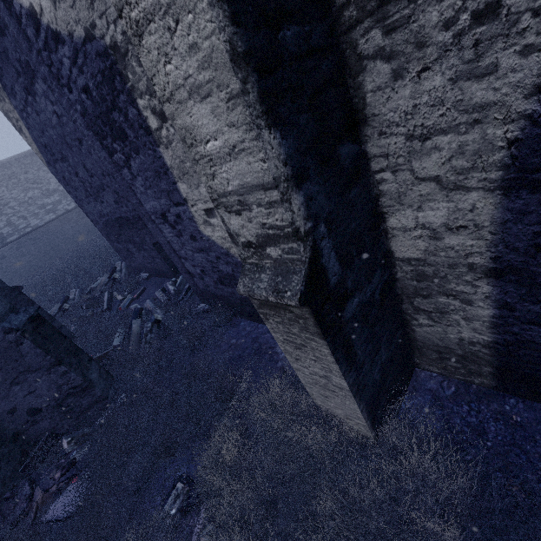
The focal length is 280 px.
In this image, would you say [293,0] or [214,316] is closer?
[293,0]

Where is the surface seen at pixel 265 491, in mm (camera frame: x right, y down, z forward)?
(-54, 2222, 2788)

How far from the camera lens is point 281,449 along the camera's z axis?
119 inches

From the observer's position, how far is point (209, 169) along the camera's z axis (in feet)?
5.64

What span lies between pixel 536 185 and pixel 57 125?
345 inches

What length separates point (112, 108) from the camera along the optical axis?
12.2ft

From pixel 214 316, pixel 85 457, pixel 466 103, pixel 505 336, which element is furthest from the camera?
pixel 214 316

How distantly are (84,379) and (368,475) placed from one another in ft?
14.8

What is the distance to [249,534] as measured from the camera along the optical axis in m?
2.47

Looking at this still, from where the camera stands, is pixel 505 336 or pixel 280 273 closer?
pixel 280 273

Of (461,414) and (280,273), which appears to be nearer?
(280,273)

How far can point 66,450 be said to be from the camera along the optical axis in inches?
173

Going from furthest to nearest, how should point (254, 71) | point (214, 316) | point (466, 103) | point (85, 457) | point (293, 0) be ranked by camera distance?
point (214, 316) > point (85, 457) > point (466, 103) > point (293, 0) > point (254, 71)

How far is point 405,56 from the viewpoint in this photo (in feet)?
5.42

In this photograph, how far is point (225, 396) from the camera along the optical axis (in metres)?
4.00

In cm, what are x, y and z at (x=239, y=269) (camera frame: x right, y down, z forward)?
(-51, -1, 450)

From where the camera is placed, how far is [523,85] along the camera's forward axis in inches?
57.1

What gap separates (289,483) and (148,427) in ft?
7.99

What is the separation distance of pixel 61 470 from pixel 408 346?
17.3ft

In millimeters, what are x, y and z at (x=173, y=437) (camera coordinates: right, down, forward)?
(-1302, 2229, 3697)

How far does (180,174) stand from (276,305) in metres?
2.66

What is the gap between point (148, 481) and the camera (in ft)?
11.7

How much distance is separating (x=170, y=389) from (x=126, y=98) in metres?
4.25
